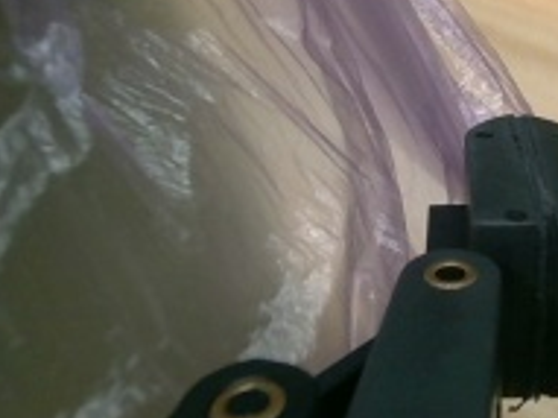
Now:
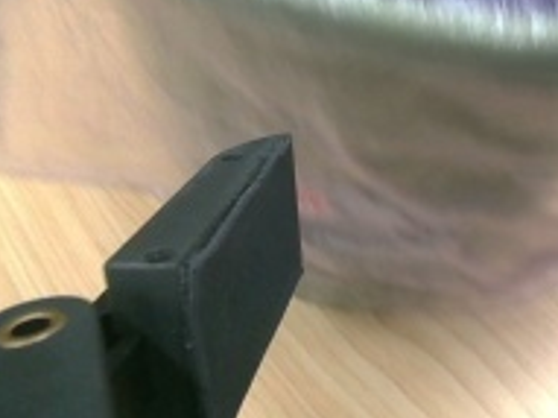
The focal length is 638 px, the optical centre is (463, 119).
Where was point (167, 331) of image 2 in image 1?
on the gripper
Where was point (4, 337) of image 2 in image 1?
on the gripper
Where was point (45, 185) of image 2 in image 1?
out of view
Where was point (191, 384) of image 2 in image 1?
on the gripper
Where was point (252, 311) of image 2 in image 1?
on the gripper
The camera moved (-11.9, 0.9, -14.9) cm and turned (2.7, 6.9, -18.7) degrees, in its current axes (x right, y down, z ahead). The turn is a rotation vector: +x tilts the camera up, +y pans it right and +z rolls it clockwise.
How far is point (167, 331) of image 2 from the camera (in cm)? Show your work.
In image 1: it moves with the camera, so can't triangulate
Depth by eye ~ 6.4 cm
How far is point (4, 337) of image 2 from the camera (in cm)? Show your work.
In image 1: it moves with the camera, so can't triangulate
Depth by eye ~ 5.9 cm
